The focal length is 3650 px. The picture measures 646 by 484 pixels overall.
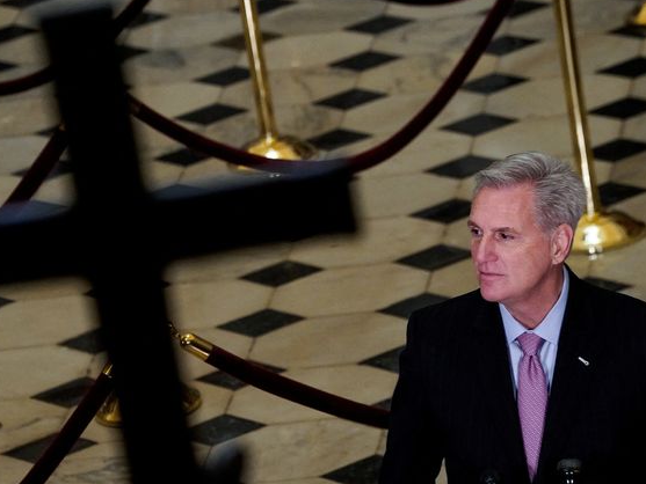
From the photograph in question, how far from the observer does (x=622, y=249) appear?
13959 millimetres

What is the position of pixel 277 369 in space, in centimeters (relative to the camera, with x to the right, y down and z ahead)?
(-16, 45, 1276)

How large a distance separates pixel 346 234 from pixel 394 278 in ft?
32.9

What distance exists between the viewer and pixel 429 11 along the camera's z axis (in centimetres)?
2015

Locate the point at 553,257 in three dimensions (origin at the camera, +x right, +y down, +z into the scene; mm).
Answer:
(416, 28, 6575)

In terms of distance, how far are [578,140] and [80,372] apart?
2.22 metres

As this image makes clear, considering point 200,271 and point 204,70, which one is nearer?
point 200,271

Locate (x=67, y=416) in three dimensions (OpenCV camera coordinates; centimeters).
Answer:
(-87, 59, 1241)

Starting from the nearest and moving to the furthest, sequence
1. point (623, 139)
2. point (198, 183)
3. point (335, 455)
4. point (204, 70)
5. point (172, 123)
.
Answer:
point (198, 183)
point (335, 455)
point (172, 123)
point (623, 139)
point (204, 70)

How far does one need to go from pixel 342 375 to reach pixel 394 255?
2024 mm

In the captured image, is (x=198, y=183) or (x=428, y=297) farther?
(x=428, y=297)

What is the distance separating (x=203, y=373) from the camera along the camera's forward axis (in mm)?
12825

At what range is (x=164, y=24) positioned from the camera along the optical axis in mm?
20771

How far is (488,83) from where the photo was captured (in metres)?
17.7

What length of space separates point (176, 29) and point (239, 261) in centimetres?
632

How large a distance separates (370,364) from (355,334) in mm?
548

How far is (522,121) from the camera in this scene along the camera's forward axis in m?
16.6

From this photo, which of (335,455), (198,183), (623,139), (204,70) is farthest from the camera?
(204,70)

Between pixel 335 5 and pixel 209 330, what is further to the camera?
pixel 335 5

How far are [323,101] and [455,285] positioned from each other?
4389 mm

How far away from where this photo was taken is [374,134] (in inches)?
666

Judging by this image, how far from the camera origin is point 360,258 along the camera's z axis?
47.6 ft

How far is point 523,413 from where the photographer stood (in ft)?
21.5
